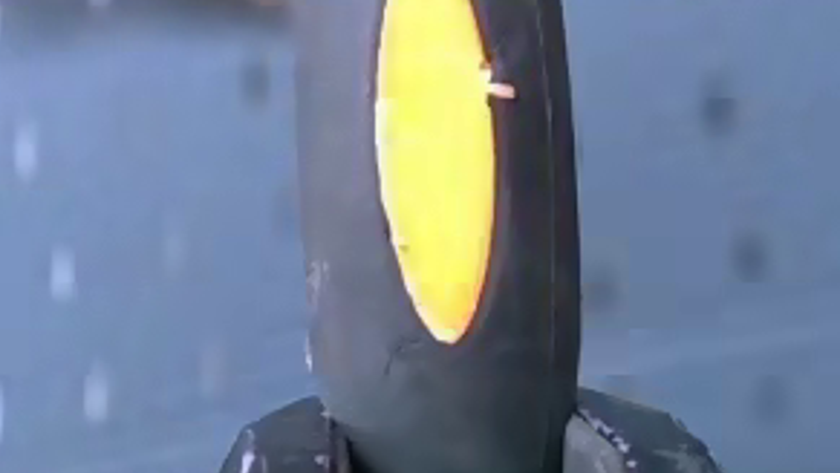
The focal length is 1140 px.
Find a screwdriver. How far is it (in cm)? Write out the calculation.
Pixel: (440, 162)
Endpoints: (320, 389), (577, 376)
Apparent span = √((577 − 320)² + (389 − 376)²) = 257 px
Physical span ≈ 2.1 cm
Distance from the camera = focal length × physical span ÷ apparent span = 1140 × 2.1 ÷ 257 = 9.3 cm
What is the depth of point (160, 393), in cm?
20.4
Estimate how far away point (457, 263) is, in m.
0.088
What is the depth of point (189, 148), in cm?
19.5
